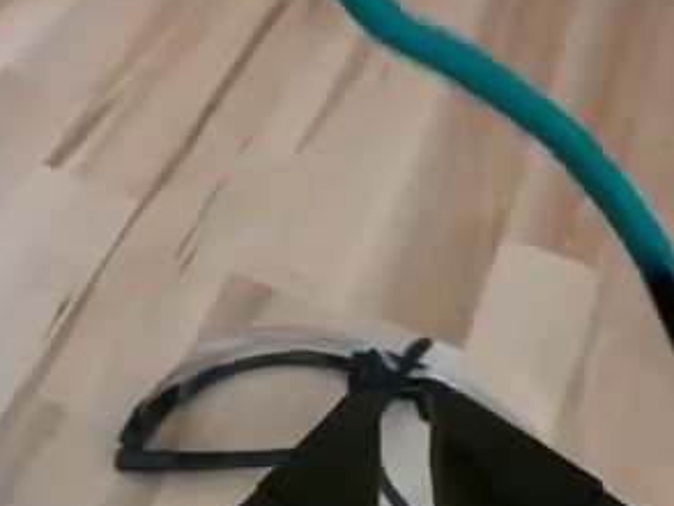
sensor-to-point (33, 1) distance:
338mm
point (578, 288) distance from lens:
278mm
point (564, 415) vs point (373, 95) farther:
Point (373, 95)
deeper of point (449, 290) and point (81, 3):
Point (81, 3)
range to point (341, 231):
283mm
point (81, 3) → point (449, 290) length:
212mm
